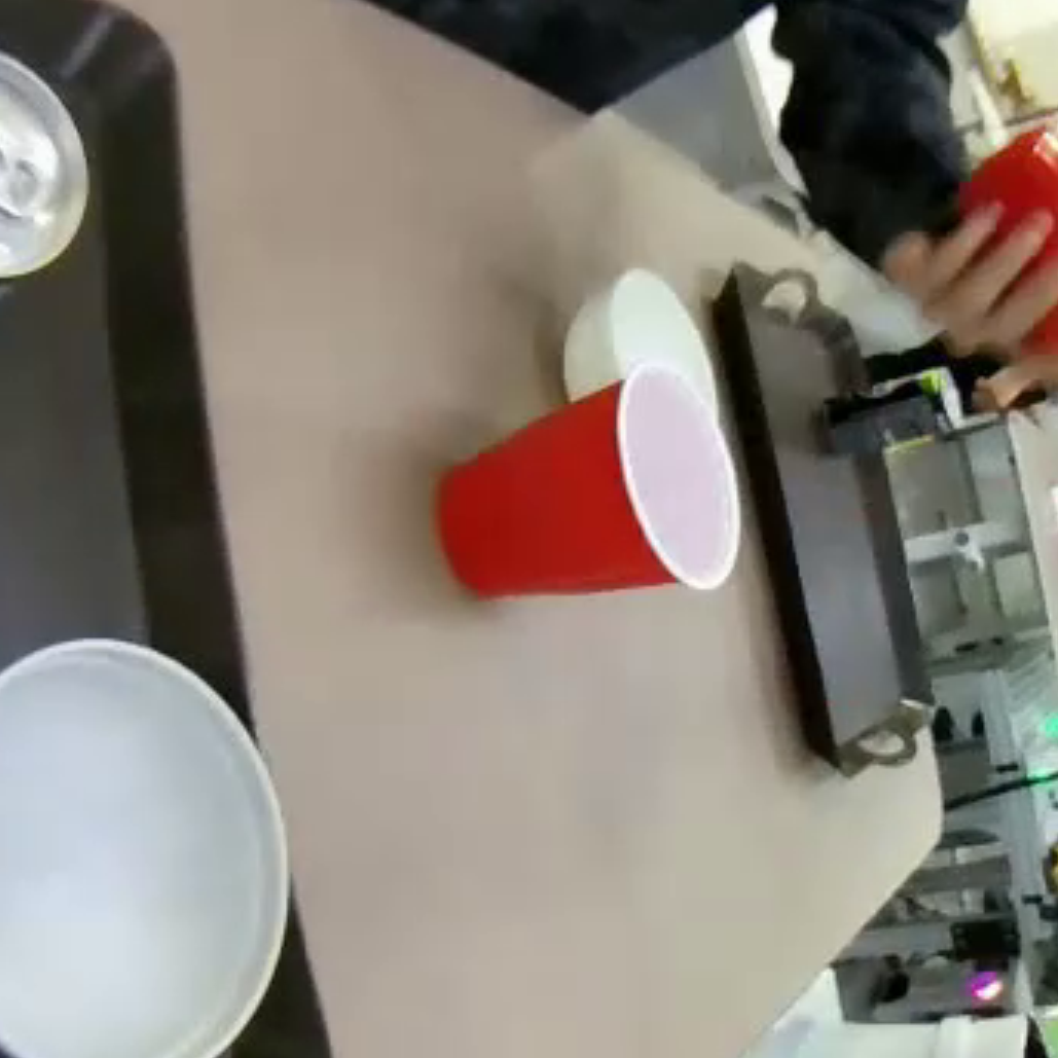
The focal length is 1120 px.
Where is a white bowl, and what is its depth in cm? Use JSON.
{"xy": [97, 834], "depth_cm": 29.9}
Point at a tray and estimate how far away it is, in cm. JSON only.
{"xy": [20, 504], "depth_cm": 30.2}
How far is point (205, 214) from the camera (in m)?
0.39
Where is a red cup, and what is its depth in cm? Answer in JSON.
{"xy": [609, 495], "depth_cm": 42.0}
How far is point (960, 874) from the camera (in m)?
2.68
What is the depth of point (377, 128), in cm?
49.9
